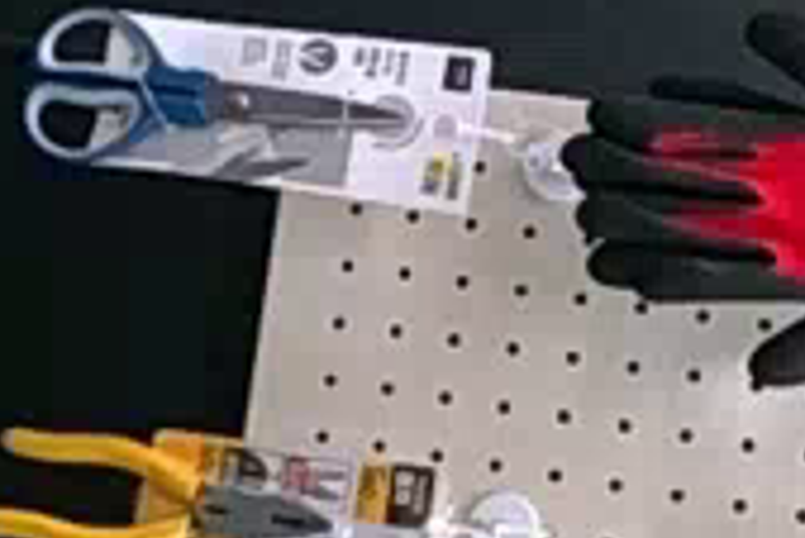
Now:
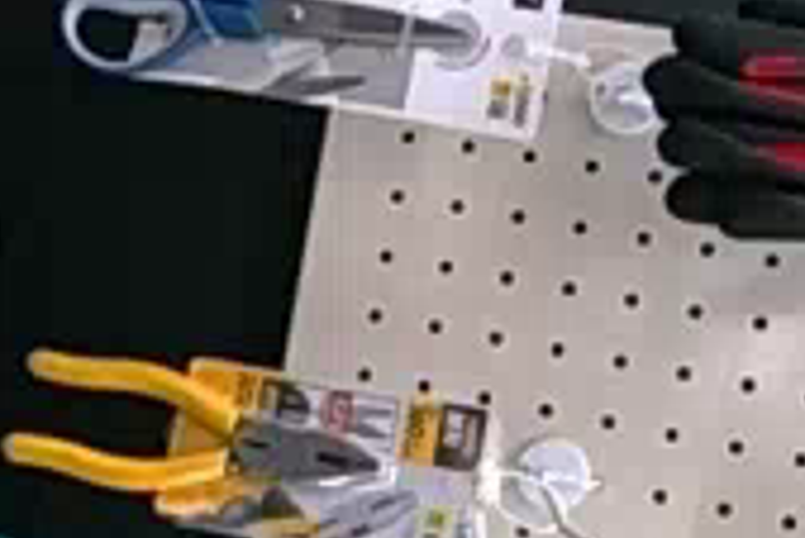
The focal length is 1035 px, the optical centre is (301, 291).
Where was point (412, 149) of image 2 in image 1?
[360, 222]
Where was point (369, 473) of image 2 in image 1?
[323, 534]
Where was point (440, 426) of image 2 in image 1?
[390, 486]
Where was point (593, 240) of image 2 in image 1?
[533, 302]
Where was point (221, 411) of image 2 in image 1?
[183, 479]
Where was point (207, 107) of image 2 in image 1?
[161, 191]
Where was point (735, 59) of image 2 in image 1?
[643, 136]
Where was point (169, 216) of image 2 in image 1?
[134, 289]
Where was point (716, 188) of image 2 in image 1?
[630, 255]
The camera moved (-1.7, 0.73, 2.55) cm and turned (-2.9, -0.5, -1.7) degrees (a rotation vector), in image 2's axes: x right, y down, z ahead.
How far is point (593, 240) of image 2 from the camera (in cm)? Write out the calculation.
In image 1: (533, 302)
Lens distortion: small
Corrected for the turn = (533, 302) rotated by (2.9, 0.5, 1.7) degrees = (543, 257)
Disparity in x = 543 − 593 = -50 px
Pixels from centre = 543 − 301 = 242 px
Depth = (focal length × move right − pixels from centre × move ahead) ÷ disparity = (1035 × (-1.7) − 242 × 2.55) ÷ (-50) = (-1759.5 − 617.1) ÷ (-50) = -2376.6 ÷ (-50) = 47.5 cm
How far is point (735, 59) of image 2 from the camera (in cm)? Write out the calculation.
In image 1: (643, 136)
Lens distortion: small
Corrected for the turn = (643, 136) rotated by (2.9, 0.5, 1.7) degrees = (661, 92)
Disparity in x = 661 − 735 = -74 px
Pixels from centre = 661 − 301 = 360 px
Depth = (focal length × move right − pixels from centre × move ahead) ÷ disparity = (1035 × (-1.7) − 360 × 2.55) ÷ (-74) = (-1759.5 − 918) ÷ (-74) = -2677.5 ÷ (-74) = 36.2 cm
